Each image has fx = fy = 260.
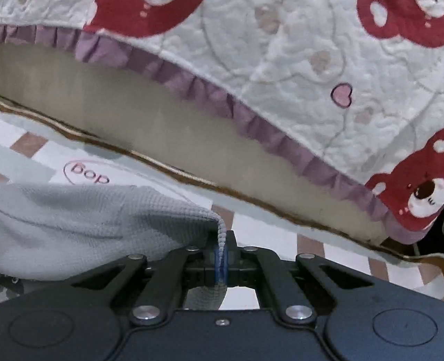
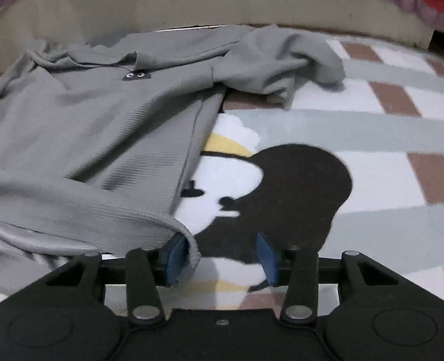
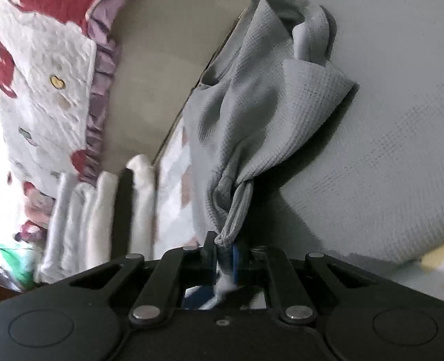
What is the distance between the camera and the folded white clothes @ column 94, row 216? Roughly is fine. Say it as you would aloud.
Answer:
fifty-two centimetres
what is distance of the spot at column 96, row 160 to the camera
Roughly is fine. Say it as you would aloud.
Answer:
seventy-two centimetres
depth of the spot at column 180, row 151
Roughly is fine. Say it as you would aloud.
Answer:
fifty-two centimetres
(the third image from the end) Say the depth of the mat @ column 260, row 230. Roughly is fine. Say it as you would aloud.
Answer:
forty-nine centimetres
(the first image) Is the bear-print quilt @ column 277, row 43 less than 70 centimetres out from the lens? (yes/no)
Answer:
yes
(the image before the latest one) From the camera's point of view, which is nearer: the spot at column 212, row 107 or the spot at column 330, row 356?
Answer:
the spot at column 330, row 356
